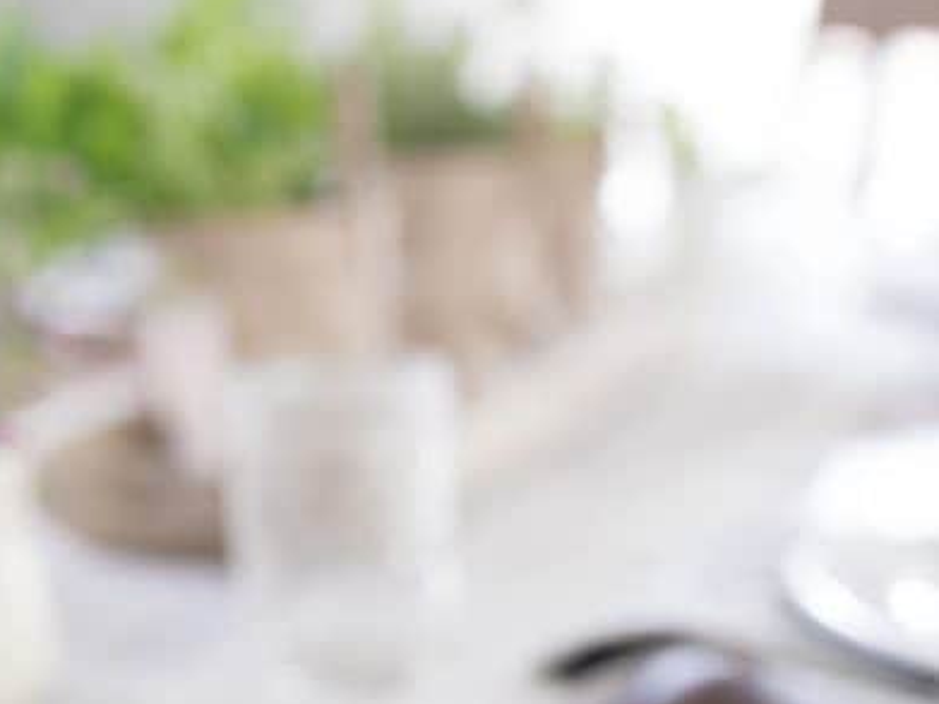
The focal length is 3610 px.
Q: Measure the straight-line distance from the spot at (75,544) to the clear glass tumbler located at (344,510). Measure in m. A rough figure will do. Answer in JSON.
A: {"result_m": 0.2}
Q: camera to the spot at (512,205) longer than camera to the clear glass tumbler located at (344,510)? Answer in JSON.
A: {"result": true}
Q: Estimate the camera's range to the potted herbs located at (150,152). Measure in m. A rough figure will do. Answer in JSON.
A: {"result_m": 1.4}
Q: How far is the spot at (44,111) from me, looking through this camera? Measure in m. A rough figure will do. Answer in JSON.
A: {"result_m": 1.5}
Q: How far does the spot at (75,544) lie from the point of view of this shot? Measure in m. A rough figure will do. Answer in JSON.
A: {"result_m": 1.4}
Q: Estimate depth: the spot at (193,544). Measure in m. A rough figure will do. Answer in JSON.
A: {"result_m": 1.4}
